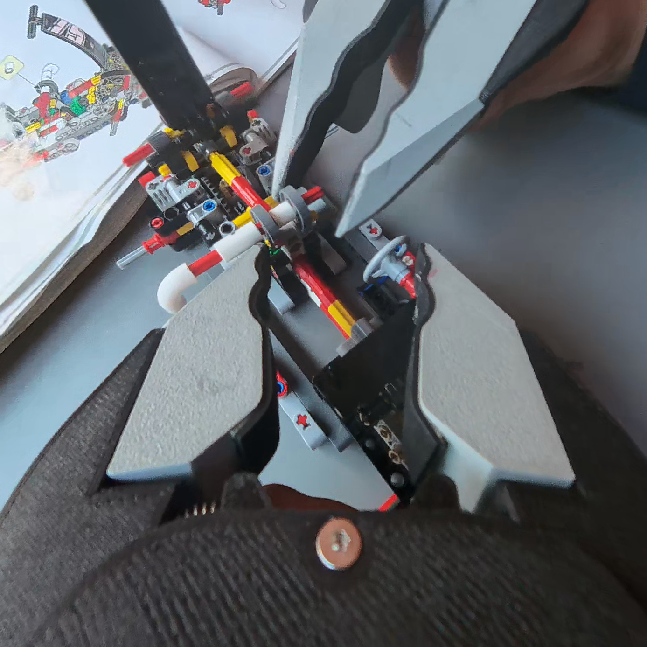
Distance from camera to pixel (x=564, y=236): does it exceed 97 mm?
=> yes
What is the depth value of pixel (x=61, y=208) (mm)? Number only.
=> 196
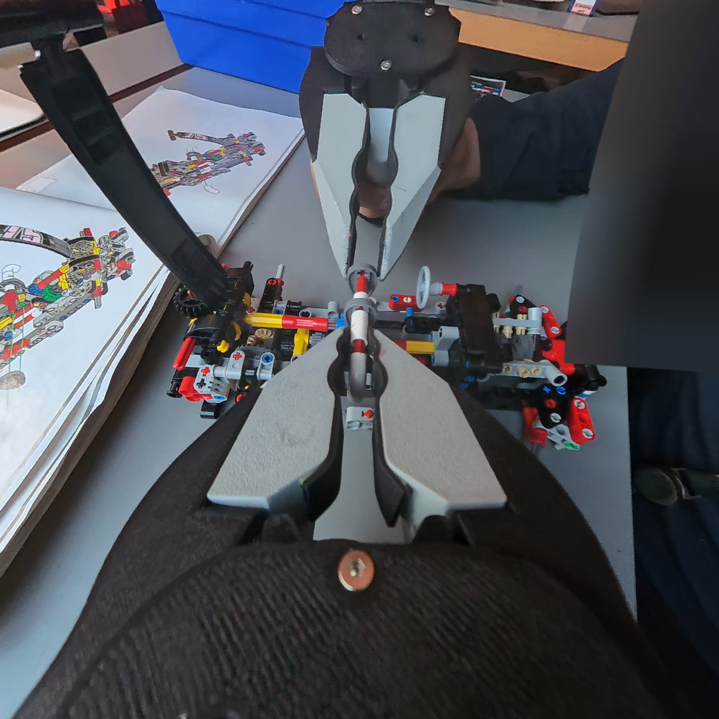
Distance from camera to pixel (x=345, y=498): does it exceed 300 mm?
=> no
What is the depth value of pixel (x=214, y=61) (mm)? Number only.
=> 414
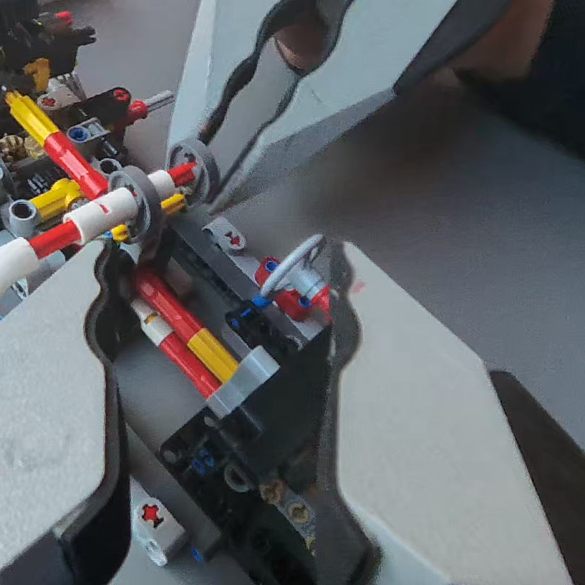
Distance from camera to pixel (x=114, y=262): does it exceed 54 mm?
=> yes
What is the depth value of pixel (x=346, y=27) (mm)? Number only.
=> 173
